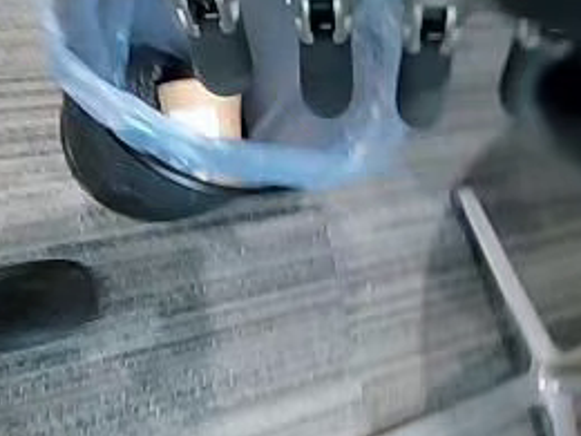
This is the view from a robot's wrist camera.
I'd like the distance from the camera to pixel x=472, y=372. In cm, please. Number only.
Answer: 71.4
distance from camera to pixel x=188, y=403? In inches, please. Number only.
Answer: 25.3
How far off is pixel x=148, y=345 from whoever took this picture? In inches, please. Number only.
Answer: 25.1
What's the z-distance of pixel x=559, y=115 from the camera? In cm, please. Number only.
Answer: 6.5
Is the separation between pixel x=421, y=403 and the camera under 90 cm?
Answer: yep
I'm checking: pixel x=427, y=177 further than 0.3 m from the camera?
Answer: yep
